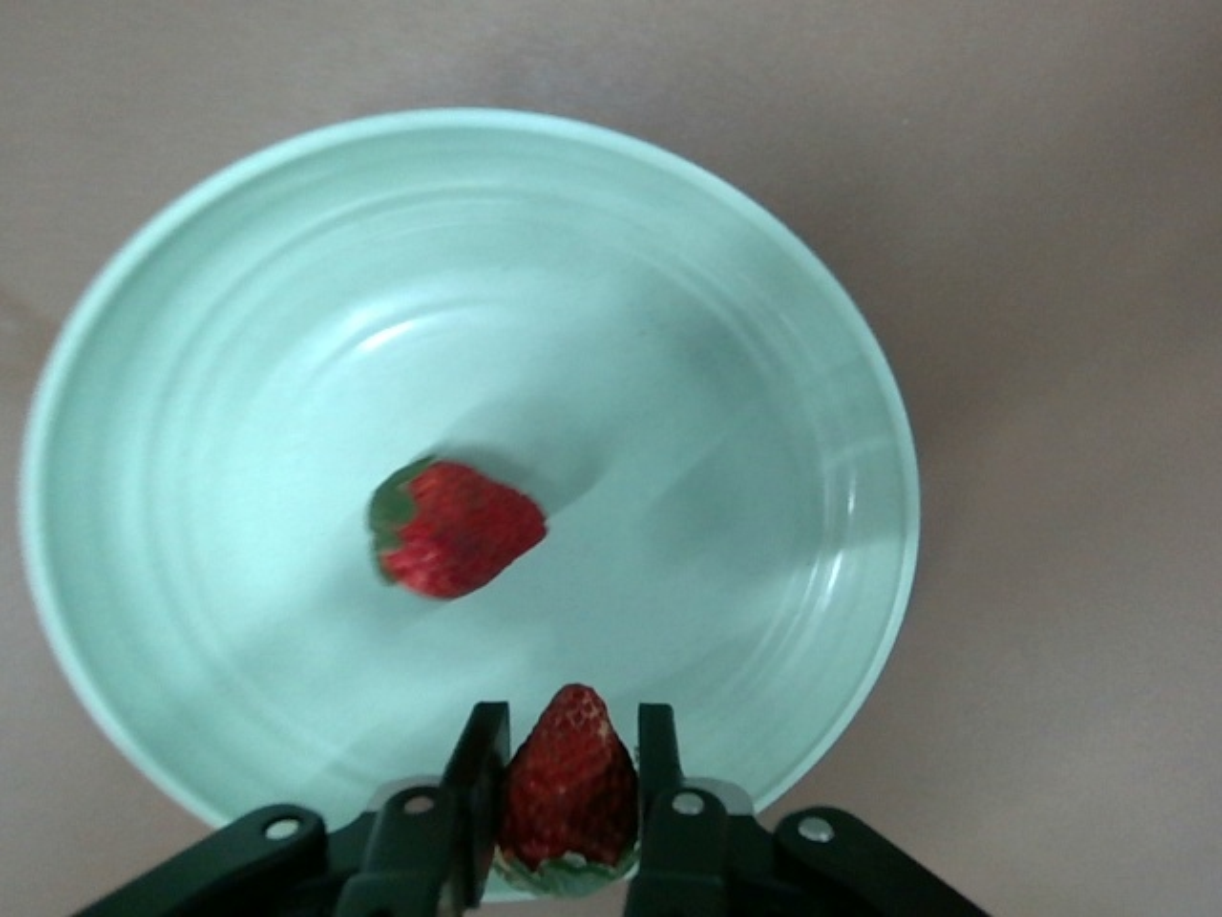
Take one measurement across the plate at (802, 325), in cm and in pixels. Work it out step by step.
True size ≈ 19.0 cm
Edge pixels: (21, 482), (914, 446)
Apparent size = √((914 − 21)² + (482 − 446)²) = 894 px
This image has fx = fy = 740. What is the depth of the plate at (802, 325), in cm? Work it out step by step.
Distance from the camera = focal length × true size ÷ apparent size = 740 × 19.0 ÷ 894 = 15.7 cm
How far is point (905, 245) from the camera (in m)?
0.177
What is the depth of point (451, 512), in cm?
16.0
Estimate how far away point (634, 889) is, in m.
0.090
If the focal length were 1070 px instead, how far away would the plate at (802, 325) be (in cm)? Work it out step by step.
Distance from the camera = focal length × true size ÷ apparent size = 1070 × 19.0 ÷ 894 = 22.7 cm
